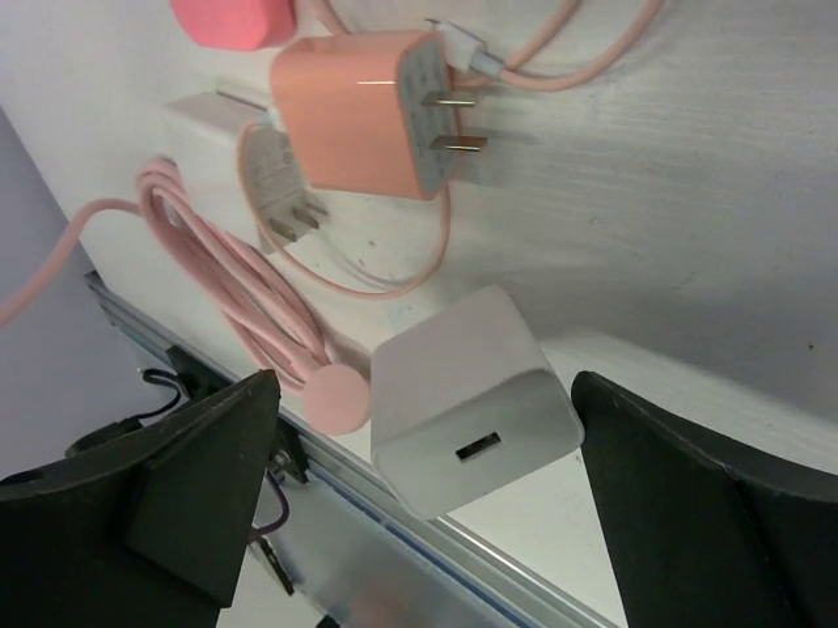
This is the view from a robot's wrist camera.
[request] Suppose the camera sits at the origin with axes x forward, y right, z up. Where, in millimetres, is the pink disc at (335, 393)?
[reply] (271, -49, -37)
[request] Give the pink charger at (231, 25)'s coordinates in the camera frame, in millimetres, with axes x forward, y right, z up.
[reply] (177, -69, 103)
